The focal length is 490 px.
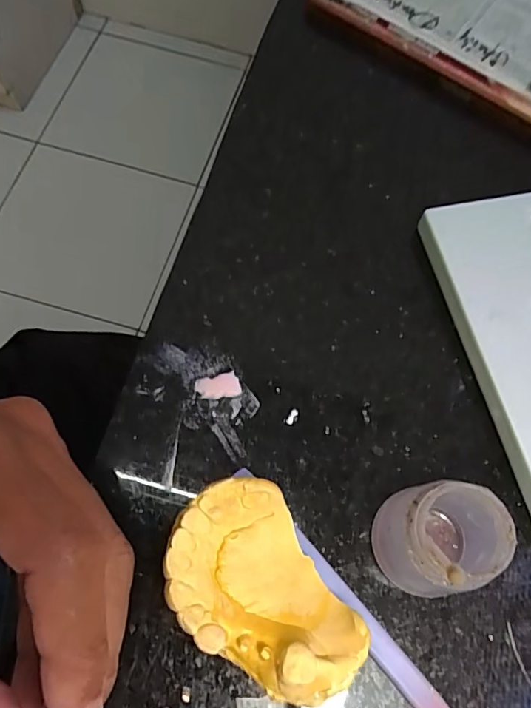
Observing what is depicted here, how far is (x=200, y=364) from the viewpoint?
0.680 ft

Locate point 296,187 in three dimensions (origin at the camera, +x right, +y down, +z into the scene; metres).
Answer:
(0.015, -0.076, 0.247)

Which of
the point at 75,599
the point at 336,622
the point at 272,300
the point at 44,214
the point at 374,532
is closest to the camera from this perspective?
the point at 75,599

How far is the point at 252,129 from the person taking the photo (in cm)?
26.6

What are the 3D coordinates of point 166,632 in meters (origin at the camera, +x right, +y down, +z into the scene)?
(-0.035, 0.099, 0.162)

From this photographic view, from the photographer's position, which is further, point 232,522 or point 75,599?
point 232,522

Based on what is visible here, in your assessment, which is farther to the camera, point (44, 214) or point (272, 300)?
point (44, 214)

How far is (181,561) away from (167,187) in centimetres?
129.6

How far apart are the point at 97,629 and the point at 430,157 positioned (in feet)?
0.825

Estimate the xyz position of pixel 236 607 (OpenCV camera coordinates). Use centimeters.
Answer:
(-0.9, 8.2, 14.8)

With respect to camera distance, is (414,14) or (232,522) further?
(414,14)

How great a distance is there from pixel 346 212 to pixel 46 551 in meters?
0.197

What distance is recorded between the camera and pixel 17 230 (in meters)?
1.539

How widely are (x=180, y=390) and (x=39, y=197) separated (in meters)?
1.440

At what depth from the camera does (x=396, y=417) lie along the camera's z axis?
20.1 cm

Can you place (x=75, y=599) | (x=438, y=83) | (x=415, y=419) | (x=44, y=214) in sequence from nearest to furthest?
(x=75, y=599) < (x=415, y=419) < (x=438, y=83) < (x=44, y=214)

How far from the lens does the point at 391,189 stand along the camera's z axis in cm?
25.4

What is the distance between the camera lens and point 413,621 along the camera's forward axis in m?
0.166

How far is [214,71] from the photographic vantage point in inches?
56.44

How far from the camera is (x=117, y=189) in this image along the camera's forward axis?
1.388 m

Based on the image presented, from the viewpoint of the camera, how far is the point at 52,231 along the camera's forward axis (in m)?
1.530

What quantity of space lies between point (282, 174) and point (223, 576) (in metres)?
0.185

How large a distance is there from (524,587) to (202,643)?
123 mm
